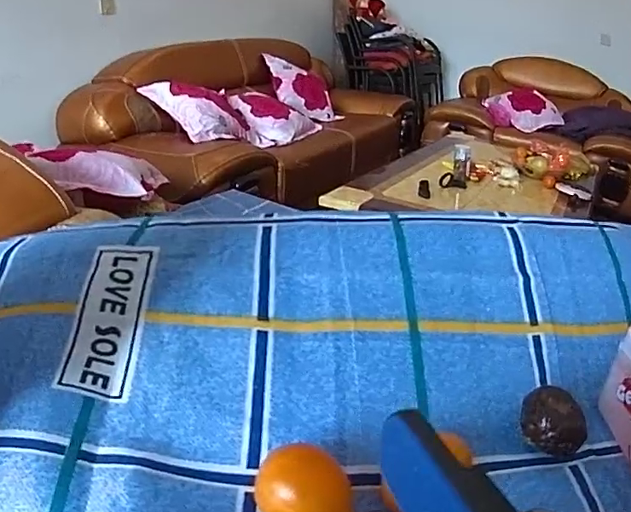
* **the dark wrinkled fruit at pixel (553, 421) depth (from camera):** 21.9 cm
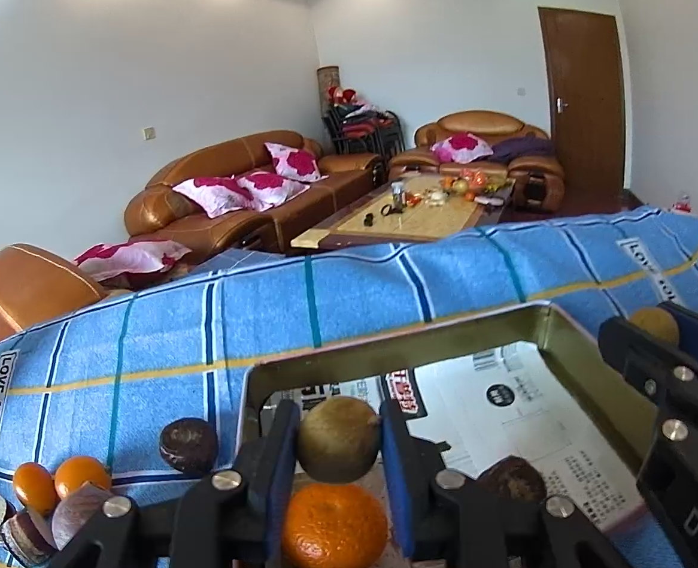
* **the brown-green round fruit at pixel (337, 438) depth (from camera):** 9.7 cm
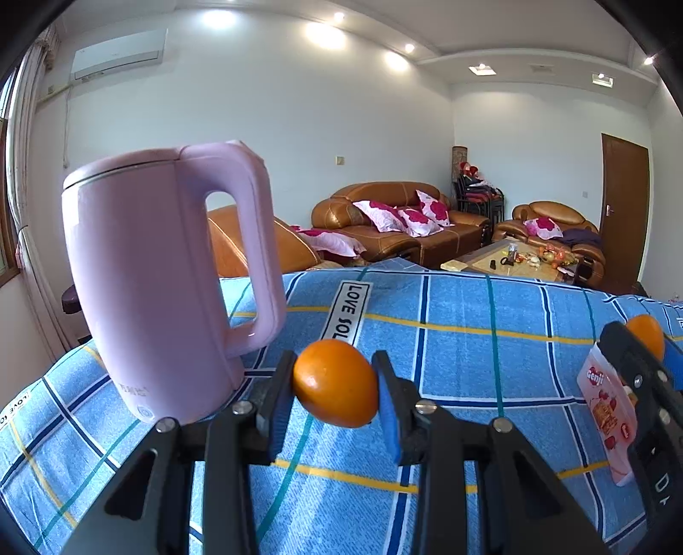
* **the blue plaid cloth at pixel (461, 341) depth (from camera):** 23.0 cm
